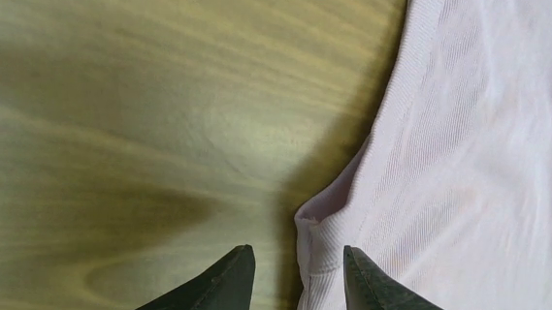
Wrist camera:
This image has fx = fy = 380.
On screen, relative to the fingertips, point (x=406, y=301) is lower.
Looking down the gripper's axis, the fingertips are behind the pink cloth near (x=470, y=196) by 9.4 centimeters.
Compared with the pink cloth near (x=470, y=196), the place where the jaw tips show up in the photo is lower.
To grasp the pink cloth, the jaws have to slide right.
